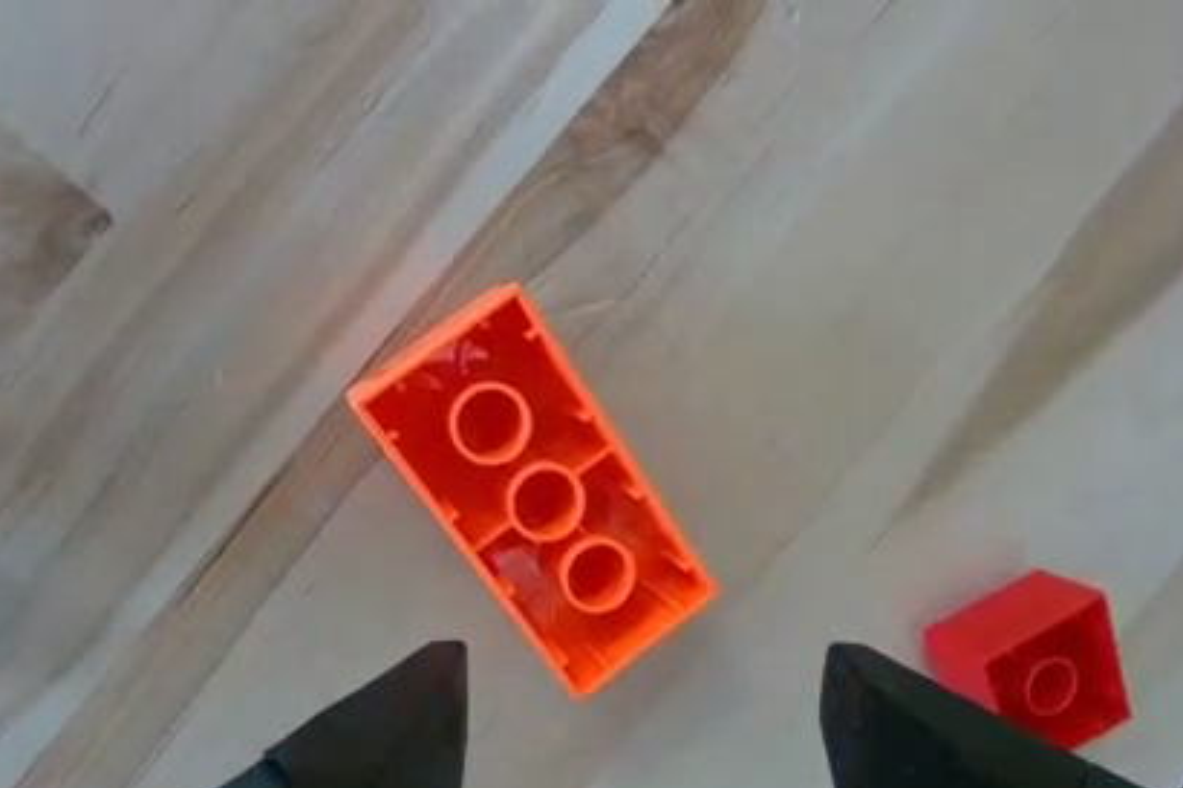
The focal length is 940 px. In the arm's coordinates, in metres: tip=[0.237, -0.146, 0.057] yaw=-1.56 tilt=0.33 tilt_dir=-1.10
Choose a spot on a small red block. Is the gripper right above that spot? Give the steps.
Small red block: pixel (1019, 650)
Where the gripper would land: (543, 580)
Offset right in the picture ≈ 0.101 m
Offset up in the picture ≈ -0.024 m
Picture right, in the arm's axes = (cos(yaw), sin(yaw)) = (cos(-1.56), sin(-1.56)) = (0.011, -1.000)
Picture up, in the arm's axes = (-sin(yaw), cos(yaw)) = (1.000, 0.011)
Move = offset right × picture right + offset up × picture up = 0.101 × (0.011, -1.000) + (-0.024) × (1.000, 0.011) = (-0.023, -0.101) m
Target = tip + move = (0.237, -0.146) + (-0.023, -0.101) = (0.214, -0.247) m
Distance to move = √((-0.023)² + (-0.101)²) = 0.104 m
Lined up (within 0.02 m)? 0.104 ≥ 0.02, so no
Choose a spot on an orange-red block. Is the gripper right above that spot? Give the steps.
Orange-red block: pixel (489, 422)
Where the gripper would land: (543, 580)
Offset right in the picture ≈ -0.009 m
Offset up in the picture ≈ 0.026 m
Picture right, in the arm's axes = (cos(yaw), sin(yaw)) = (cos(-1.56), sin(-1.56)) = (0.011, -1.000)
Picture up, in the arm's axes = (-sin(yaw), cos(yaw)) = (1.000, 0.011)
Move = offset right × picture right + offset up × picture up = -0.009 × (0.011, -1.000) + 0.026 × (1.000, 0.011) = (0.026, 0.009) m
Target = tip + move = (0.237, -0.146) + (0.026, 0.009) = (0.263, -0.137) m
Distance to move = √(0.026² + 0.009²) = 0.028 m
Lined up (within 0.02 m)? 0.028 ≥ 0.02, so no
